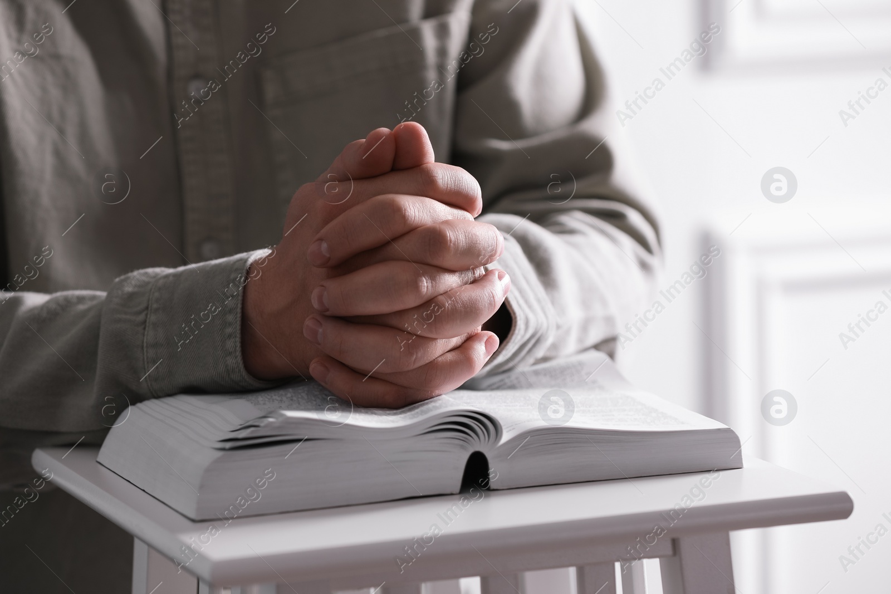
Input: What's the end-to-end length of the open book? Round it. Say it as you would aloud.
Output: Twenty-two centimetres.
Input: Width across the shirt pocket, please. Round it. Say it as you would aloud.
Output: Thirteen centimetres.
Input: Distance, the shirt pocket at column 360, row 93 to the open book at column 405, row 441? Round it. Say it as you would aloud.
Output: Thirty-one centimetres.
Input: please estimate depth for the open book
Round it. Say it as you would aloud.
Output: Thirty-six centimetres.
